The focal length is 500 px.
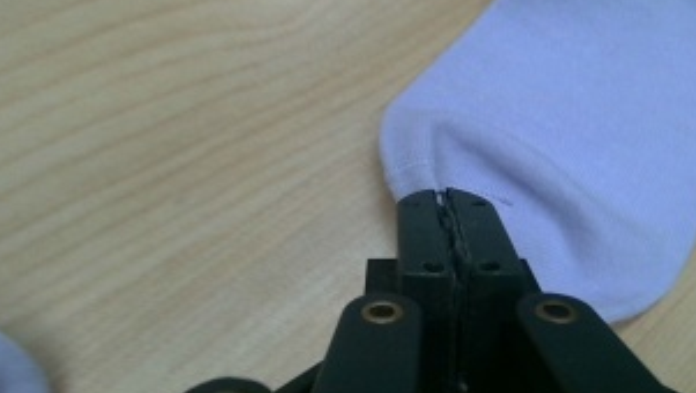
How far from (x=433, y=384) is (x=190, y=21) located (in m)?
0.120

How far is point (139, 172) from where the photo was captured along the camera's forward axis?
123 millimetres

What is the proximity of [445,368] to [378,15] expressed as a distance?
4.36 inches

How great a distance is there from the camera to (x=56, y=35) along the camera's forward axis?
0.141 meters

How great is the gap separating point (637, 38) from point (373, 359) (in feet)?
0.446

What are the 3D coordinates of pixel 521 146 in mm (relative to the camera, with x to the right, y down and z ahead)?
(40, -11, 111)

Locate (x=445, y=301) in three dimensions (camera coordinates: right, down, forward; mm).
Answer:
(15, 16, 74)

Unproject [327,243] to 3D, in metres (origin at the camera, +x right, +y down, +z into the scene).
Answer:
(-0.004, 0.011, 0.116)

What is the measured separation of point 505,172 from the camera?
110 millimetres

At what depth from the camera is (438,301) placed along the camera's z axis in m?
0.074

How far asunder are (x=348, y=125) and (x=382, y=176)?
2.1cm

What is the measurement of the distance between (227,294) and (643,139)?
0.107 m

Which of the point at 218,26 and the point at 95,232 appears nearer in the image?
the point at 95,232

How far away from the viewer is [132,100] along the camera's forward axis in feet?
0.434

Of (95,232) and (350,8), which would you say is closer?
(95,232)

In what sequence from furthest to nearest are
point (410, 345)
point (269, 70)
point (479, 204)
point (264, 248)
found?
point (269, 70), point (264, 248), point (479, 204), point (410, 345)

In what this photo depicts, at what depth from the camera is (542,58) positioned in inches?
5.33

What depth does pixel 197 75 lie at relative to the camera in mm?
137

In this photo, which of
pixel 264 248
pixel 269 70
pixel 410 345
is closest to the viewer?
pixel 410 345

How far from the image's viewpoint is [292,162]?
126 millimetres

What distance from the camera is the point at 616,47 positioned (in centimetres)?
14.1

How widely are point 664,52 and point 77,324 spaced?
168mm
